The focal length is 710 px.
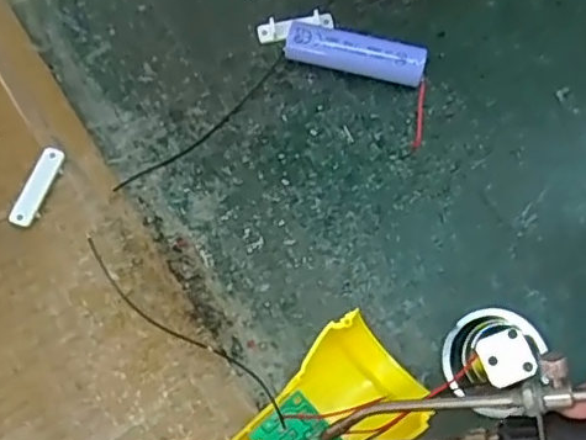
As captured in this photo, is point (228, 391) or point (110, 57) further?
point (110, 57)

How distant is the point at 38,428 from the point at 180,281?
7.9 cm

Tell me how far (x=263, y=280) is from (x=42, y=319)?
0.09 m

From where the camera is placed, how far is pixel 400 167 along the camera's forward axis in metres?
0.32

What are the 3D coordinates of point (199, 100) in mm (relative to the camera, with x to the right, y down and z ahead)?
(-43, -55, 328)

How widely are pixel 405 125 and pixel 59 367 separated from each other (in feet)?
0.60

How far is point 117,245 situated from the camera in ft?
0.99

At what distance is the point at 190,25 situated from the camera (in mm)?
338

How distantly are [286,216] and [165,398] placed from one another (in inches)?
3.64

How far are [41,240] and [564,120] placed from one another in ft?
0.79

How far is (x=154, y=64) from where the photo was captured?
1.093 ft

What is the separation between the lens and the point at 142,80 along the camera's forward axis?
0.33 m

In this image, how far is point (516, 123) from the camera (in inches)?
12.72

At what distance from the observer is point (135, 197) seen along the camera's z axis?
1.022ft

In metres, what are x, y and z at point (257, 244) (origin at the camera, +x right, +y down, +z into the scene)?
(-0.016, 0.011, 0.310)

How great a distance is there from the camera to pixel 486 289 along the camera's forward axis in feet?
0.99

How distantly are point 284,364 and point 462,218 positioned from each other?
0.10 meters

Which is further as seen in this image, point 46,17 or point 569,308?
point 46,17

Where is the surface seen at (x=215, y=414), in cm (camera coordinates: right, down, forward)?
(-3.1, 7.8, 28.3)

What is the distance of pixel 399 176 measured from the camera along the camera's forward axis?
12.51 inches

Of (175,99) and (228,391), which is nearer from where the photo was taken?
(228,391)
